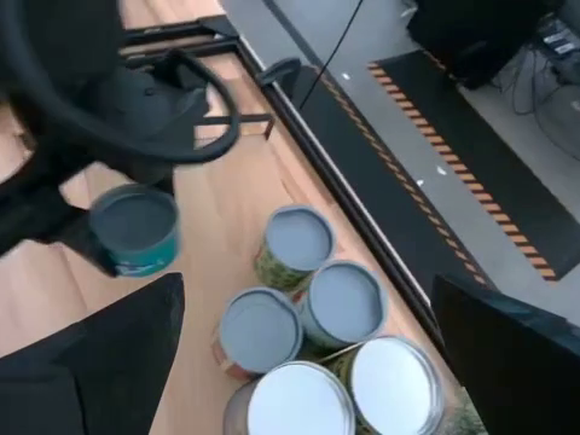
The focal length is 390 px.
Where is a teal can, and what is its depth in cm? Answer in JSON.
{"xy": [135, 230], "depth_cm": 28.0}
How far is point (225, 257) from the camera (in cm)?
37.5
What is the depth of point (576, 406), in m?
0.063
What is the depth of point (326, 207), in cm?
62.0
